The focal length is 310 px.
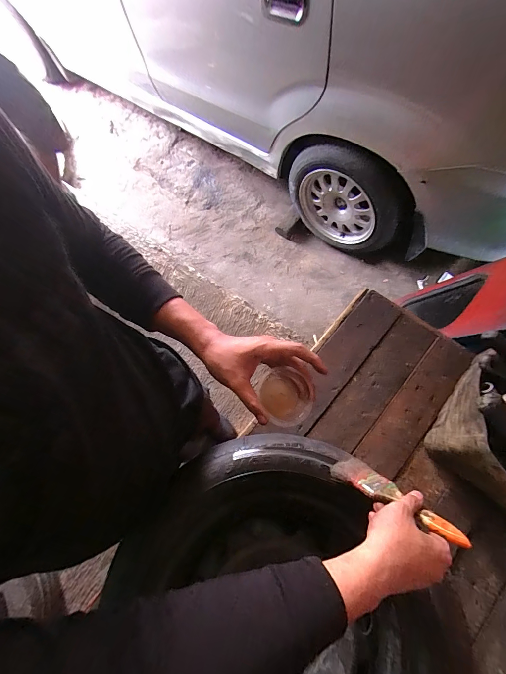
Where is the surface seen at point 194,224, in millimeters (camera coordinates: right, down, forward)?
(-326, -622, 1726)

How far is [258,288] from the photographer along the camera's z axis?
157.3 cm

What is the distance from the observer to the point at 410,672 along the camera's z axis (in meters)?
0.439

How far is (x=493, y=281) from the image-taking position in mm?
899

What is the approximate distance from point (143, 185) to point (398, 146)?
1.392 meters

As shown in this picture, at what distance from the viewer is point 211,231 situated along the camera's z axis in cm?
170.3

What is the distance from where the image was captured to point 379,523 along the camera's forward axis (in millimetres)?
349

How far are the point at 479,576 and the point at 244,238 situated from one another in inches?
61.67

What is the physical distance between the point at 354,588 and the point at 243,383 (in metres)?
0.226

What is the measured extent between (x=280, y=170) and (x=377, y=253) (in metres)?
0.616

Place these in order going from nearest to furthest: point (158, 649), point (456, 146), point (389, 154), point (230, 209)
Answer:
1. point (158, 649)
2. point (456, 146)
3. point (389, 154)
4. point (230, 209)

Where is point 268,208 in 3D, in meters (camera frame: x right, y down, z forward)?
(0.086, -0.715, 1.726)

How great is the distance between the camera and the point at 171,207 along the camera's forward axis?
1.752 meters

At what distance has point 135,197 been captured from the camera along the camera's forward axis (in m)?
1.778

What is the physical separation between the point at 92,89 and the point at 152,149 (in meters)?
0.690

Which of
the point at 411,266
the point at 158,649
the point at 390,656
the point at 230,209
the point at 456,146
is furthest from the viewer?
the point at 230,209

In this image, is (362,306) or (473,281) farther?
(473,281)

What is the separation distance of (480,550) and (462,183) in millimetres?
1028

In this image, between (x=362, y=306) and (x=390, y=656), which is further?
(x=362, y=306)

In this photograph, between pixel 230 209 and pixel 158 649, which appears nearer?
pixel 158 649

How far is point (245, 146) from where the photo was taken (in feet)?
4.986

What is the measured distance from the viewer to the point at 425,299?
3.845ft

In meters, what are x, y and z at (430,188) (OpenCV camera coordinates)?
(0.619, -0.517, 1.085)
